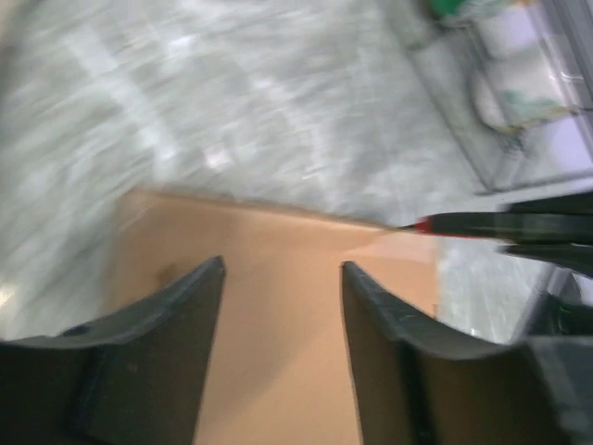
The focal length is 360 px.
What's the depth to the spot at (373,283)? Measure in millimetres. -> 116
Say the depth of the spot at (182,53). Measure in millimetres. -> 284
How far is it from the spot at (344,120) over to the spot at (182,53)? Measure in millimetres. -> 168
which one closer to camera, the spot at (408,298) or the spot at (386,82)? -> spot at (408,298)
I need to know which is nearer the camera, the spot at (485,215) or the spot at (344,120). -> spot at (485,215)
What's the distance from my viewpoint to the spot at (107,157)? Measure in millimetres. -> 244
